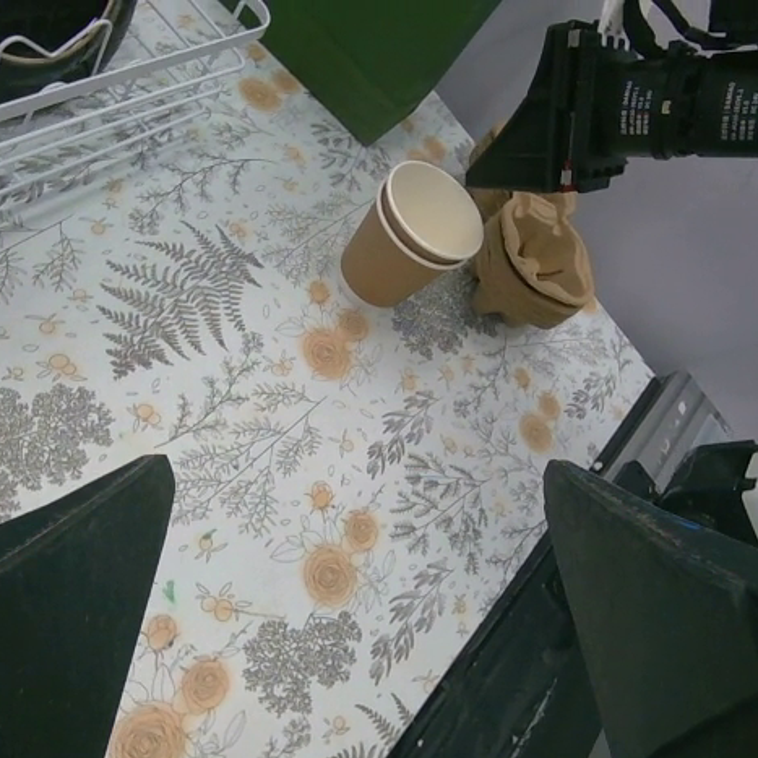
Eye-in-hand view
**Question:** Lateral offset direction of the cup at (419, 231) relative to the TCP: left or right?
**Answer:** right

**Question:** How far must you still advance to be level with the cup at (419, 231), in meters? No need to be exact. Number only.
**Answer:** 0.32

